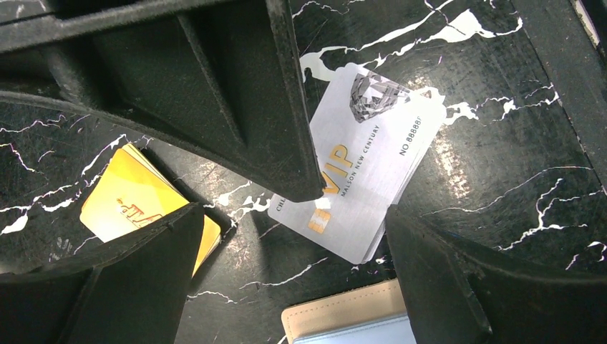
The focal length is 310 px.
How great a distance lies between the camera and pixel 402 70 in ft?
0.526

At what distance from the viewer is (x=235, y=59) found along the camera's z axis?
8.8 centimetres

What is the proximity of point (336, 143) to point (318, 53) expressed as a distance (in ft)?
0.180

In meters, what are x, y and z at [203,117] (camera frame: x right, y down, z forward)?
(-0.030, -0.018, 0.098)

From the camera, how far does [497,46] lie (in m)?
0.150

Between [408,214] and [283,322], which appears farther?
[283,322]

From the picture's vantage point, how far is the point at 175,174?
0.627 ft

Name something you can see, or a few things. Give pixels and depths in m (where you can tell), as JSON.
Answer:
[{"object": "orange-yellow card", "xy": [129, 196], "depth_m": 0.185}, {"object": "cream card holder", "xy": [343, 312], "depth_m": 0.155}, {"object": "light blue card", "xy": [373, 334]}, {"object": "silver VIP card", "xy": [375, 154], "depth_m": 0.151}]

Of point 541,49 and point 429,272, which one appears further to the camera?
point 541,49

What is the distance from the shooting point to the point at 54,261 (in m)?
0.211

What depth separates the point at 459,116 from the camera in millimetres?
153

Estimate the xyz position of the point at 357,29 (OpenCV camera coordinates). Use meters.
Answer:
(0.032, -0.079, 0.167)

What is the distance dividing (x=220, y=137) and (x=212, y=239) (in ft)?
0.280

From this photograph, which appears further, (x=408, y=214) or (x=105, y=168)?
(x=105, y=168)

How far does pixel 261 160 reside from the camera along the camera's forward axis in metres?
0.109

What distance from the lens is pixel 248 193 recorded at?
0.585ft

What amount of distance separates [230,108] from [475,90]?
12.4cm

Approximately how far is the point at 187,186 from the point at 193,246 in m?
0.061
